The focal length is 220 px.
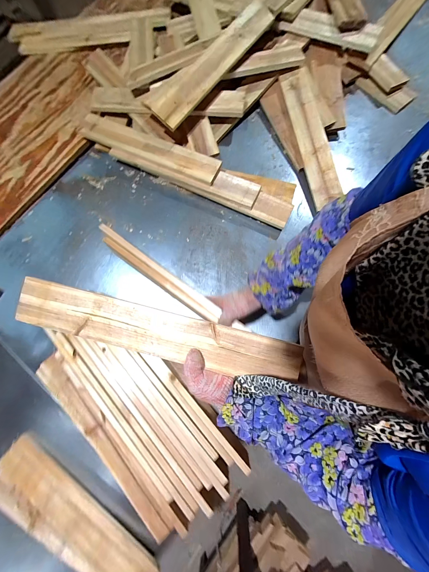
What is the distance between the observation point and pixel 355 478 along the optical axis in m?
0.25

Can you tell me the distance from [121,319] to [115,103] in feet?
2.47

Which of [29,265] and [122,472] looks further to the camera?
[29,265]

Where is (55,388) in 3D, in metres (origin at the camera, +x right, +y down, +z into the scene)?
(-0.397, 0.257, 0.538)

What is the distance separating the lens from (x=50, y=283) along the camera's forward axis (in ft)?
1.22

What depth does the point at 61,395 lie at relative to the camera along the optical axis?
0.54m

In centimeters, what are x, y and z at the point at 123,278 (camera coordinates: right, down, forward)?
(-27.5, -2.1, 65.0)

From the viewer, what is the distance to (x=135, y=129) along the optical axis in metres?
0.69

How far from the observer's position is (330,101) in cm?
66.9

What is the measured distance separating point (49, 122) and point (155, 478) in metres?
1.14

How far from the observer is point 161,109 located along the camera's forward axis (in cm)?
61.9

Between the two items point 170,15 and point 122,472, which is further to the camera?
point 170,15

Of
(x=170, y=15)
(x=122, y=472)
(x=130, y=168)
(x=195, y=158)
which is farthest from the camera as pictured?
(x=170, y=15)

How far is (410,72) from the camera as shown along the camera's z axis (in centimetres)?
68.2

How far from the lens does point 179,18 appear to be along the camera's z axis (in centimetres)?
80.8

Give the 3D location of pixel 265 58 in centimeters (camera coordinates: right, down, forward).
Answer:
(15.7, -70.0, 66.2)

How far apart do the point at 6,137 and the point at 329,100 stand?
107.6 centimetres

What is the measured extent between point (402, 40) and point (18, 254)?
136.1 centimetres

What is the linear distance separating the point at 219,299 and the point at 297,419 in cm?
26.8

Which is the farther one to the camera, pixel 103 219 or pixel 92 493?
pixel 103 219

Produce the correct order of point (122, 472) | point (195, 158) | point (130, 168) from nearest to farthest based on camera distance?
point (122, 472)
point (195, 158)
point (130, 168)

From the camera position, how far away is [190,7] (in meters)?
0.79

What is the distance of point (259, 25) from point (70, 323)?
92.9 cm
